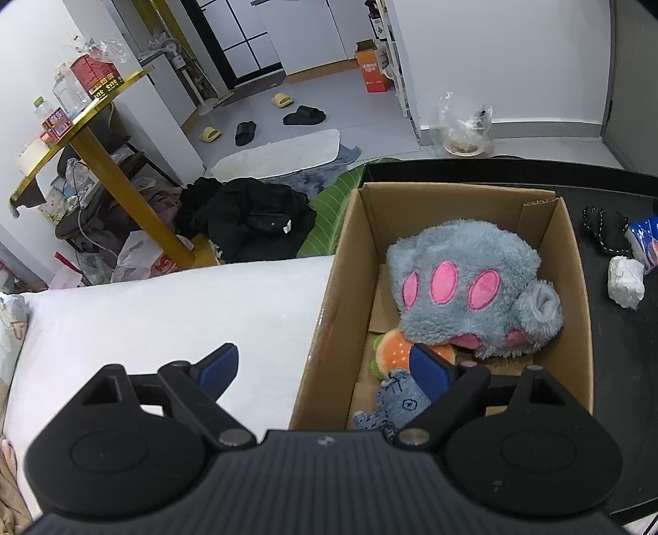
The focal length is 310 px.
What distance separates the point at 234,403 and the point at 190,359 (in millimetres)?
78

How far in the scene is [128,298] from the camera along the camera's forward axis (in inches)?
15.25

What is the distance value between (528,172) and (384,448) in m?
0.334

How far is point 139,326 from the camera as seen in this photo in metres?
0.349

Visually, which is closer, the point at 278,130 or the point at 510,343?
the point at 510,343

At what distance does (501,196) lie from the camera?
0.178 m

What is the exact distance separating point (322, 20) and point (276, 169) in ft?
4.146

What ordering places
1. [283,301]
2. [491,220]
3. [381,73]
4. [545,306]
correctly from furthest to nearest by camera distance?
[381,73], [283,301], [491,220], [545,306]

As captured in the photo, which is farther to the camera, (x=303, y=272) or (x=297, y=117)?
(x=297, y=117)

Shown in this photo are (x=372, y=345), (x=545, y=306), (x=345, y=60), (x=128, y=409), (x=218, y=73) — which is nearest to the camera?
(x=128, y=409)

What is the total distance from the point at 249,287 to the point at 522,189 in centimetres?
27.4

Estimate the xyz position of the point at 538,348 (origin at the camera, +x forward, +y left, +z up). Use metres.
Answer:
(0.159, -0.138, -0.048)

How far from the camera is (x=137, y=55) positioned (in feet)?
5.309

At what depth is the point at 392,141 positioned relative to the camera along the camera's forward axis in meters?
1.161

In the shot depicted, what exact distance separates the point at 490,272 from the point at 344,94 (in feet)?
5.679

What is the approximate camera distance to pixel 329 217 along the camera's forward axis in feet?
3.271

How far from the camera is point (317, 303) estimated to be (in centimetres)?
28.7

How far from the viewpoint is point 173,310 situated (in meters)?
0.343

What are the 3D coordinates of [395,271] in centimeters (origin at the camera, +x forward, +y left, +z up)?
(22.5, -5.3, 0.2)

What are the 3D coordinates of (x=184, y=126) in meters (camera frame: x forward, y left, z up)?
(2.030, 1.110, 1.167)

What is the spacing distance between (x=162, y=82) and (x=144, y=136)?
1168 mm

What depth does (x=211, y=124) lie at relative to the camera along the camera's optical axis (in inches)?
76.62

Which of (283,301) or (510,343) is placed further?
(283,301)
